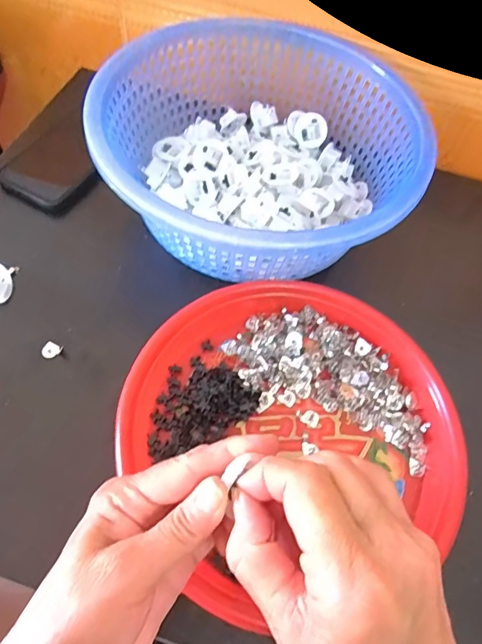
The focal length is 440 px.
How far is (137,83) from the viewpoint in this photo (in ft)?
1.331

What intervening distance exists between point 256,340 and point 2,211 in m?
0.273

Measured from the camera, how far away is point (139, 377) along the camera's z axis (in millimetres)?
323

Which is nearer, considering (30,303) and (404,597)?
(404,597)

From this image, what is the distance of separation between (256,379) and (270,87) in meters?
0.317

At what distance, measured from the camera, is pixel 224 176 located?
16.54 inches

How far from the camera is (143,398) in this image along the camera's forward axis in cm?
32.4

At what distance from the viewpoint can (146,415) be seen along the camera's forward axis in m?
0.324

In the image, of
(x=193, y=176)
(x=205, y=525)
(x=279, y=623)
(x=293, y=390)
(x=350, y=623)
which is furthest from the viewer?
(x=193, y=176)

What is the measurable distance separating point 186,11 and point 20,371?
39.3cm

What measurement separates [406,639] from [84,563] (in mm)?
130

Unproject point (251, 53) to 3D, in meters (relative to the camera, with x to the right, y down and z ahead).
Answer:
(0.011, -0.270, 0.448)

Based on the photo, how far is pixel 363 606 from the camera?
141mm

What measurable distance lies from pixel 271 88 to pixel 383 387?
330 mm

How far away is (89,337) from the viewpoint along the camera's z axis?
37.8 cm

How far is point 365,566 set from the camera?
147 mm

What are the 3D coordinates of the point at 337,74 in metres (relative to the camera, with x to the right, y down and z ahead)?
(0.095, -0.245, 0.440)

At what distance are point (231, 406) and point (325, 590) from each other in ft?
0.625

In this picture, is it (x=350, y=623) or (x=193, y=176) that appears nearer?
(x=350, y=623)

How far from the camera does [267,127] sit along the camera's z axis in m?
0.477

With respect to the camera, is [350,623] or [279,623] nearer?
[350,623]

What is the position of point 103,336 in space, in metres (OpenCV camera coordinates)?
(-0.119, 0.012, 0.385)

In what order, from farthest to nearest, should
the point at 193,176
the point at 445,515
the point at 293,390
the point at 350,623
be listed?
the point at 193,176, the point at 293,390, the point at 445,515, the point at 350,623
